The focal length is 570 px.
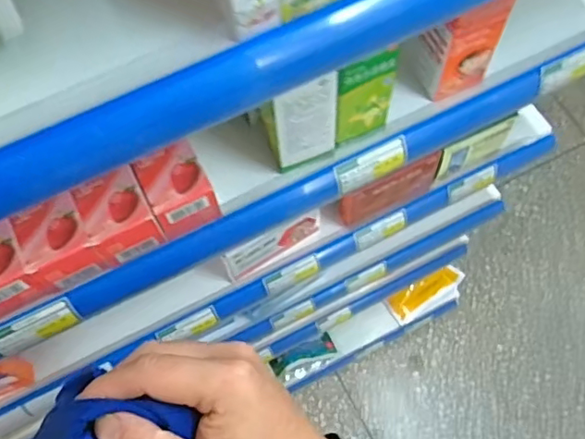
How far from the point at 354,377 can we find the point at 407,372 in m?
0.126

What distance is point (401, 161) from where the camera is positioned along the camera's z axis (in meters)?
0.540

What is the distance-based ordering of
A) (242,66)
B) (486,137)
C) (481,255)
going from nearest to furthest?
(242,66), (486,137), (481,255)

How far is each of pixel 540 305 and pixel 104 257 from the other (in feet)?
3.965

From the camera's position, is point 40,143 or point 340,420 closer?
point 40,143

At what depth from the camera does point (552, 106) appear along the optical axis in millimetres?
1582

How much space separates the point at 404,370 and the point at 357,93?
103.6 centimetres

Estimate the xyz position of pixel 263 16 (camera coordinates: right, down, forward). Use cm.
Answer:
(-1.6, -11.0, 31.3)

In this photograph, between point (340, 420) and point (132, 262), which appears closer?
point (132, 262)

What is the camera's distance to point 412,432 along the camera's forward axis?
1.325m

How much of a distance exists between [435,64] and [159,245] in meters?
0.284

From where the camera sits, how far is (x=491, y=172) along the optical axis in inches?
28.94

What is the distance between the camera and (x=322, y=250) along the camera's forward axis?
0.700 metres

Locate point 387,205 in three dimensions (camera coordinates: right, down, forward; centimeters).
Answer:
(11.3, -1.6, 68.8)

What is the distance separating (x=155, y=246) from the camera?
483mm

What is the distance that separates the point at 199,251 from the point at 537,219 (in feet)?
3.860

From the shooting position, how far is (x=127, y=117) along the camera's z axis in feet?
1.057

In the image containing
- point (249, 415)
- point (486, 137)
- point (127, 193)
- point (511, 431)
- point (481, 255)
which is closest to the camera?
point (249, 415)

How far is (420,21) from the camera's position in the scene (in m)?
0.375

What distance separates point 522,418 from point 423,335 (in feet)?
0.933

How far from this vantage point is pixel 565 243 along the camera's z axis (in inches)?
56.72

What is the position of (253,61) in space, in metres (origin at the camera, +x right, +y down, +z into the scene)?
(-0.023, -0.093, 0.339)

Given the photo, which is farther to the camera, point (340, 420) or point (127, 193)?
point (340, 420)
